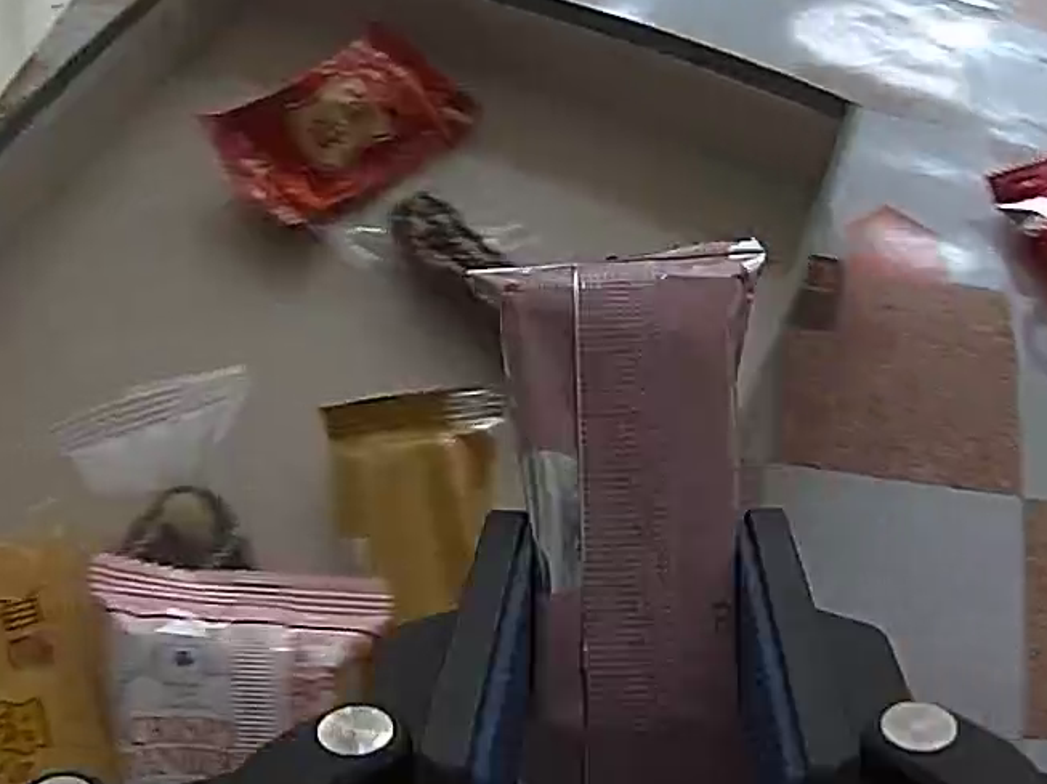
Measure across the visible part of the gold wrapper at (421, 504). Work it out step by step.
Real size: about 3.3 cm
Edges: (335, 517), (492, 495)
Size in the image = sqrt((492 - 335)^2 + (517 - 495)^2) = 159 px
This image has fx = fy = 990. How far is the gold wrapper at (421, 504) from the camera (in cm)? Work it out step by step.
Depth = focal length * real size / size in the image = 990 * 3.3 / 159 = 20.5 cm
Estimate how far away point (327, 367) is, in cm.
23.2
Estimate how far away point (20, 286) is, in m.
0.233
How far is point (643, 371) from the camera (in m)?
0.119
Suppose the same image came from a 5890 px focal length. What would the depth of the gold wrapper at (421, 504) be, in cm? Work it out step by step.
Depth = focal length * real size / size in the image = 5890 * 3.3 / 159 = 122.2 cm
